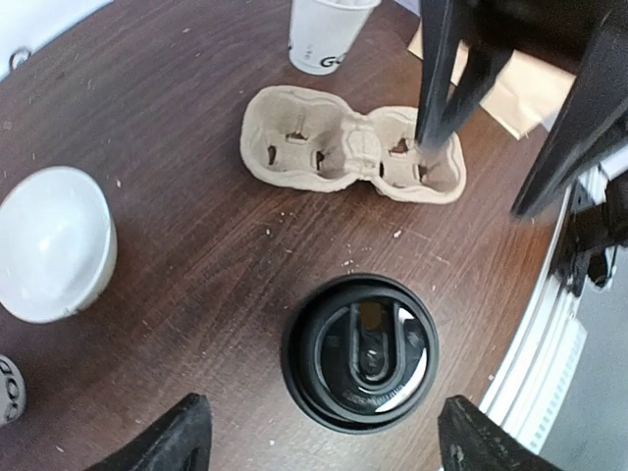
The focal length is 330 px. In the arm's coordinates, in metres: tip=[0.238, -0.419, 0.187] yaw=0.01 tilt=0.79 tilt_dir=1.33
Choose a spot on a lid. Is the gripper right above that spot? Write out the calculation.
Lid: pixel (360, 342)
Spot straight below the gripper: (295, 393)
Gap right in the image ≈ 0.030 m
Gap up in the image ≈ 0.026 m
Image right, in the arm's axes = (cos(yaw), sin(yaw)) = (cos(0.01), sin(0.01)) = (1.000, 0.010)
Image up, in the arm's axes = (-sin(yaw), cos(yaw)) = (-0.010, 1.000)
Move = gap right × image right + gap up × image up = 0.030 × (1.000, 0.010) + 0.026 × (-0.010, 1.000) = (0.030, 0.026) m
Goal = tip + move = (0.238, -0.419) + (0.030, 0.026) = (0.268, -0.393) m
Length of the move = √(0.030² + 0.026²) = 0.040 m
Lined up (within 0.02 m)? 0.040 ≥ 0.02, so no
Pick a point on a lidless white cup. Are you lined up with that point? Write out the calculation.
Lidless white cup: pixel (326, 26)
Spot straight below the gripper: (295, 393)
Gap right in the image ≈ 0.021 m
Gap up in the image ≈ 0.312 m
Image right, in the arm's axes = (cos(yaw), sin(yaw)) = (cos(0.01), sin(0.01)) = (1.000, 0.010)
Image up, in the arm's axes = (-sin(yaw), cos(yaw)) = (-0.010, 1.000)
Move = gap right × image right + gap up × image up = 0.021 × (1.000, 0.010) + 0.312 × (-0.010, 1.000) = (0.018, 0.312) m
Goal = tip + move = (0.238, -0.419) + (0.018, 0.312) = (0.256, -0.107) m
Length of the move = √(0.018² + 0.312²) = 0.313 m
Lined up (within 0.02 m)? 0.313 ≥ 0.02, so no
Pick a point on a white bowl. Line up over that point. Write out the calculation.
White bowl: pixel (57, 230)
Spot straight below the gripper: (295, 393)
Gap right in the image ≈ -0.201 m
Gap up in the image ≈ 0.103 m
Image right, in the arm's axes = (cos(yaw), sin(yaw)) = (cos(0.01), sin(0.01)) = (1.000, 0.010)
Image up, in the arm's axes = (-sin(yaw), cos(yaw)) = (-0.010, 1.000)
Move = gap right × image right + gap up × image up = -0.201 × (1.000, 0.010) + 0.103 × (-0.010, 1.000) = (-0.202, 0.101) m
Goal = tip + move = (0.238, -0.419) + (-0.202, 0.101) = (0.036, -0.318) m
Length of the move = √((-0.202)² + 0.101²) = 0.226 m
Lined up to begin with (within 0.02 m)? 0.226 ≥ 0.02, so no
